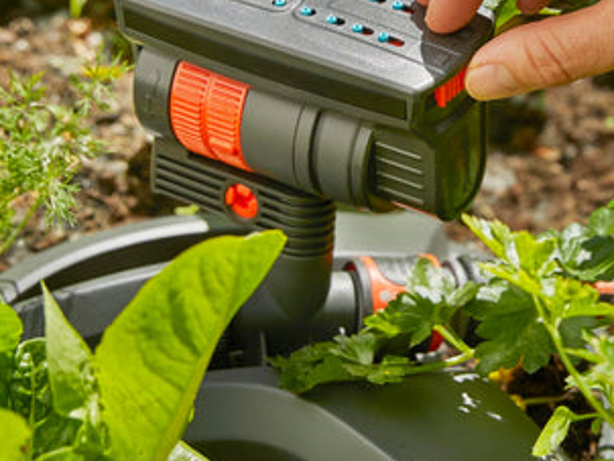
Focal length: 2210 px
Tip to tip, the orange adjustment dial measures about 0.041 m.
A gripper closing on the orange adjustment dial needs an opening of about 0.028 m.
